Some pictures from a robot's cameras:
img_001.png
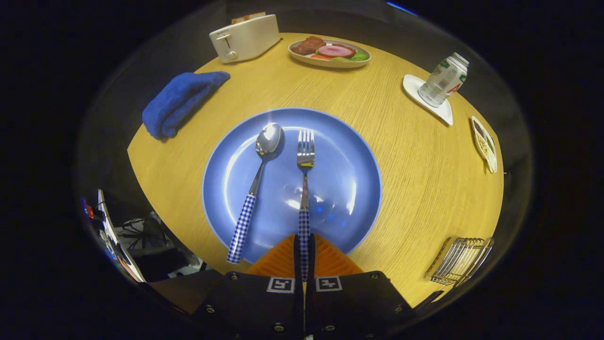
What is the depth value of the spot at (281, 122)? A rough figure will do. roughly 0.19 metres
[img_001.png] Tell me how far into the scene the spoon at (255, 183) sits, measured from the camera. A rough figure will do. roughly 0.17 metres
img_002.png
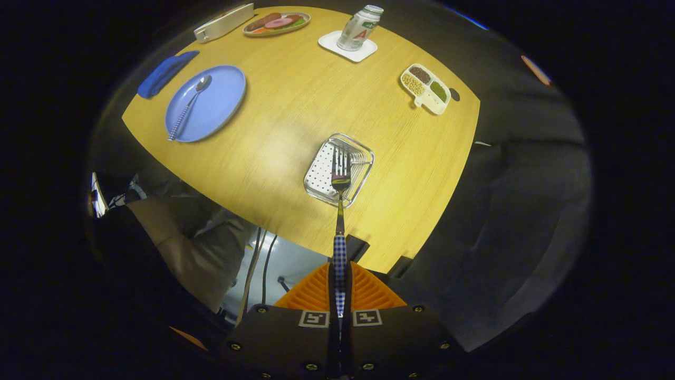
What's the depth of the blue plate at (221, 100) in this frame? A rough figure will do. roughly 0.23 metres
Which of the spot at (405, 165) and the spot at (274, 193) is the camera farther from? the spot at (405, 165)
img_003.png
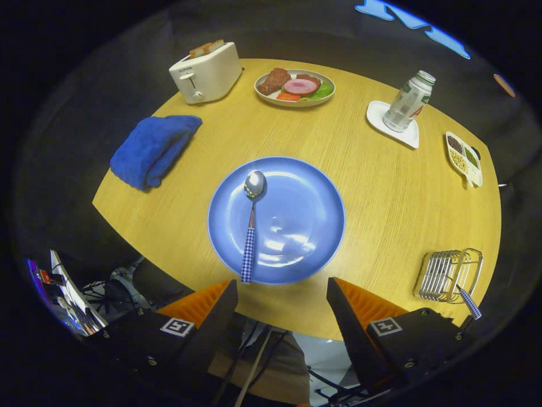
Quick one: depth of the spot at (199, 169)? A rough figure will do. roughly 0.34 metres
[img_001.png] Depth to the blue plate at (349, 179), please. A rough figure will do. roughly 0.18 metres
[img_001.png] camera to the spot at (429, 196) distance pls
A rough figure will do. roughly 0.18 metres
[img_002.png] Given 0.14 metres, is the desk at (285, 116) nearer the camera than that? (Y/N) N
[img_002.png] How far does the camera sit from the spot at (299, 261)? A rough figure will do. roughly 1.18 metres
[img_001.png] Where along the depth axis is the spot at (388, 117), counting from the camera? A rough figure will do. roughly 0.21 metres
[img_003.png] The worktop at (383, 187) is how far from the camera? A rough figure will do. roughly 0.29 metres
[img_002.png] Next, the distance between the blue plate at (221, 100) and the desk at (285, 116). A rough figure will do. roughly 0.16 metres
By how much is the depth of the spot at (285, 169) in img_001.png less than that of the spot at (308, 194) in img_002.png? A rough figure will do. 0.14 metres
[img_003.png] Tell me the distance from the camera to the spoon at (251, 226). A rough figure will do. roughly 0.28 metres
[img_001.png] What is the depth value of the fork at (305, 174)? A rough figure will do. roughly 0.18 metres
